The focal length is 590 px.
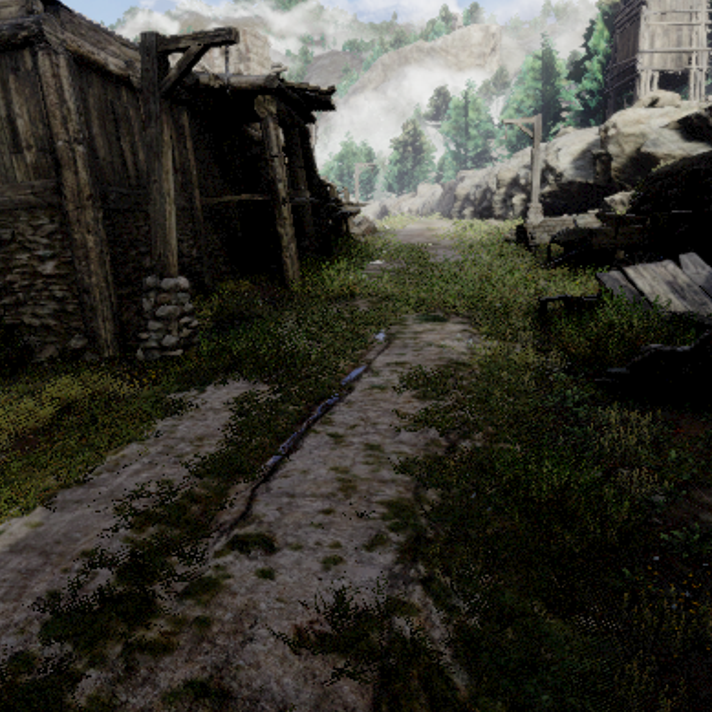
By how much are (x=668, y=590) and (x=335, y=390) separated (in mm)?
3826

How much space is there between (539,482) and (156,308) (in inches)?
247

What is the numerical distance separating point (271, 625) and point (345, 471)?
6.03 feet

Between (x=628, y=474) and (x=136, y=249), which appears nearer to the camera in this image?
(x=628, y=474)

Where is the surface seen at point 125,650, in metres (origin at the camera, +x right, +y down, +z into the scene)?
(-1.26, 1.59, 3.16)

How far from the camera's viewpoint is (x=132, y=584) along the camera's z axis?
367cm

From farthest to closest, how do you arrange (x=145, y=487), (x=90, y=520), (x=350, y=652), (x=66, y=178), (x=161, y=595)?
(x=66, y=178) > (x=145, y=487) > (x=90, y=520) > (x=161, y=595) > (x=350, y=652)

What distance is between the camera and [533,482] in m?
4.31

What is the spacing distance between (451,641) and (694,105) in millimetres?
28866

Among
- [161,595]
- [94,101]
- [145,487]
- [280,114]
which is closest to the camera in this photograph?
[161,595]

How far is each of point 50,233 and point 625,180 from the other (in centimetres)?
2421

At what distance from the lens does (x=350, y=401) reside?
21.7ft

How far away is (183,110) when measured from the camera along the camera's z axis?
13.3 meters

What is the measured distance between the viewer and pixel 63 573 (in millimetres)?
3741

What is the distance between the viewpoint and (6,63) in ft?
28.2

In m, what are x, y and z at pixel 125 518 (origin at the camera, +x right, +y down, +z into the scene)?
(-1.70, 1.18, 4.21)

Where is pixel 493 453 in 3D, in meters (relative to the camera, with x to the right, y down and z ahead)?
(1.15, 0.82, 5.18)

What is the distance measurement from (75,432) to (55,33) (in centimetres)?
662

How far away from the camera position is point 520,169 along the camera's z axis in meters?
33.9

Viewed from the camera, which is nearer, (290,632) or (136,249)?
(290,632)

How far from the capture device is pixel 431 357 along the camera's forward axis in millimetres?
8034

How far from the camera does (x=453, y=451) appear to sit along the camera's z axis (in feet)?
17.4

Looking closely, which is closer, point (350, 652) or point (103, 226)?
point (350, 652)
